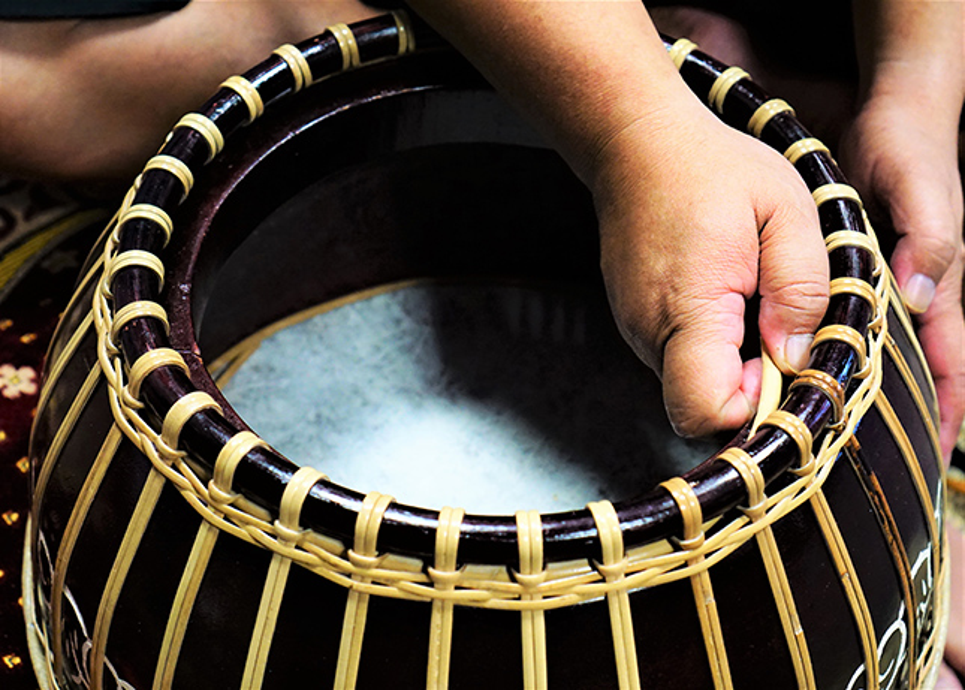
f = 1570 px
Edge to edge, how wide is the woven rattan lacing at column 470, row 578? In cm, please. 25.8 cm
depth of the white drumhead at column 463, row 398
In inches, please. 31.8 in.
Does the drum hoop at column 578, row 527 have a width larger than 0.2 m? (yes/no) Yes.
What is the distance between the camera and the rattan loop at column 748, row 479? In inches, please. It's roughly 21.8 in from the lens.
